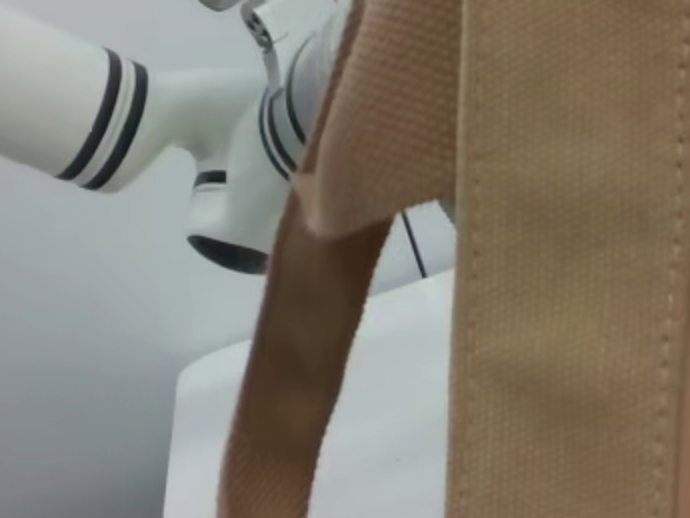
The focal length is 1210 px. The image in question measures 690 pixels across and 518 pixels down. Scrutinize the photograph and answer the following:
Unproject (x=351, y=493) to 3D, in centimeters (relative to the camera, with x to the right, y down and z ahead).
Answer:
(0.3, 12.1, 62.9)

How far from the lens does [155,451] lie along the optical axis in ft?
2.950

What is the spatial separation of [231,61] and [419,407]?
0.287 metres

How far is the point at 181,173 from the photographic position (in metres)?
0.840

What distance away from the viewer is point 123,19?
81.3 centimetres

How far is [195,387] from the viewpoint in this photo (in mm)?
831

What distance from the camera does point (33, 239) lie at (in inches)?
32.97

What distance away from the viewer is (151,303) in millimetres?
865

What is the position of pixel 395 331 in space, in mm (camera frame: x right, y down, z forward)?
(34, 48, 812)

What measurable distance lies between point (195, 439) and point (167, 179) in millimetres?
192

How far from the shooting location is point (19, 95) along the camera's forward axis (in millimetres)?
485

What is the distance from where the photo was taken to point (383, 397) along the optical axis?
722 millimetres

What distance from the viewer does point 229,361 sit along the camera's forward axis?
85.6cm

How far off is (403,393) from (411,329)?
0.310 feet

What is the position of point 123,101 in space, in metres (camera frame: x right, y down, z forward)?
(-0.093, -0.066, 0.506)
